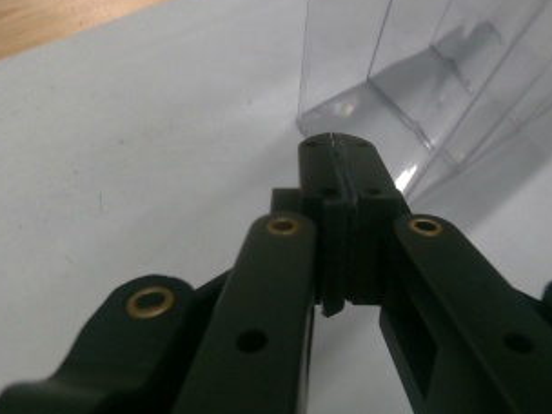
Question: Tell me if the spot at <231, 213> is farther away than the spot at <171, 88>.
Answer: No

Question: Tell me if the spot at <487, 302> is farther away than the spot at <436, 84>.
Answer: No

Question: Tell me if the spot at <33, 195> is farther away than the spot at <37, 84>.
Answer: No

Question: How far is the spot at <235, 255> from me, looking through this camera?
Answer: ~5.5 inches

